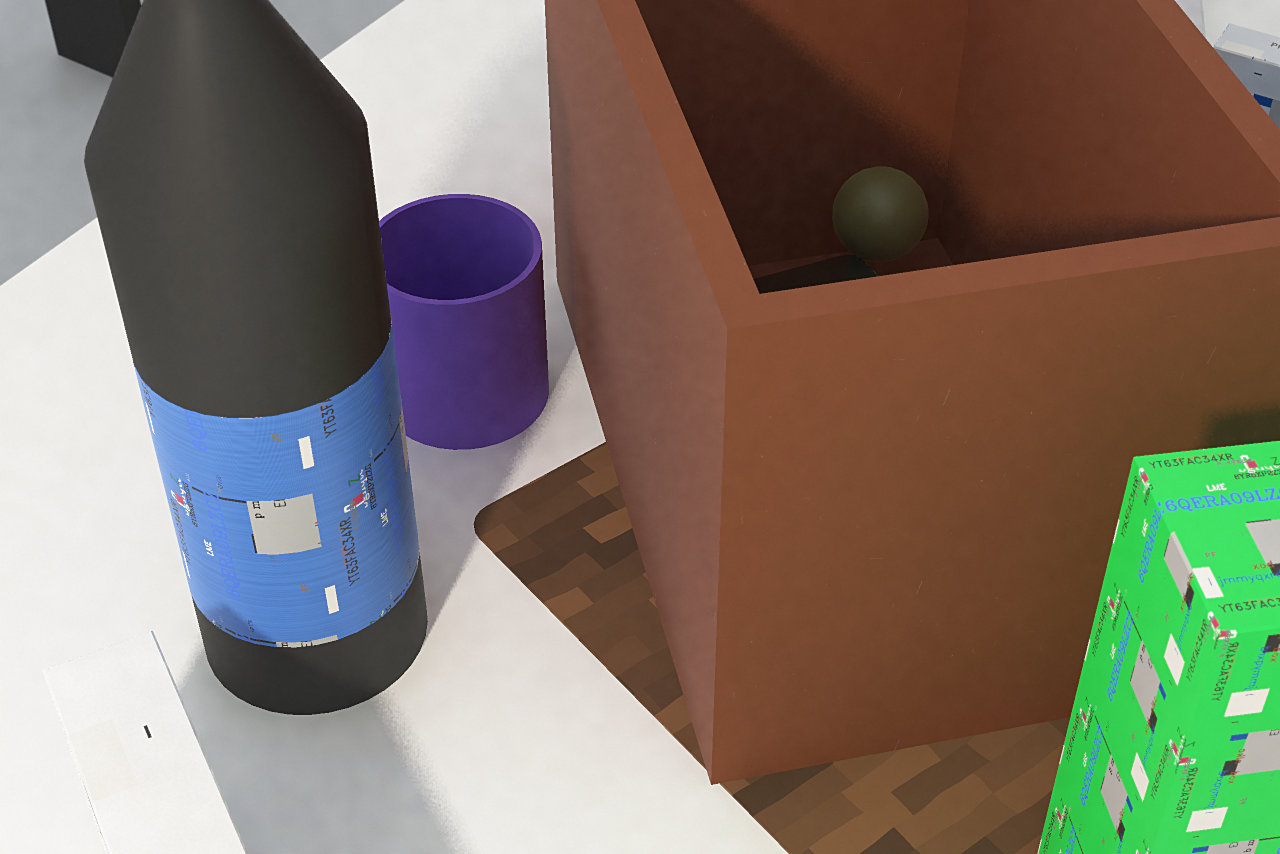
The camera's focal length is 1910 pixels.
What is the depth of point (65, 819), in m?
0.69
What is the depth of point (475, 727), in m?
0.72
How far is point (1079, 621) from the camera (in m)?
0.68
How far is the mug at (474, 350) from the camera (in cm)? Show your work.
Real size: about 11.0 cm
Opposite edges: (455, 194), (487, 446)
Size in the image = sqrt((487 - 455)^2 + (446 - 194)^2) = 254 px
Distance = focal length * real size / size in the image = 1910 * 11.0 / 254 = 82.7 cm
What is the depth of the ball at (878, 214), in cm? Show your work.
Real size: about 4.2 cm
Opposite edges: (837, 235), (922, 193)
Size in the image = sqrt((922 - 837)^2 + (235 - 193)^2) = 95 px
Distance = focal length * real size / size in the image = 1910 * 4.2 / 95 = 84.4 cm
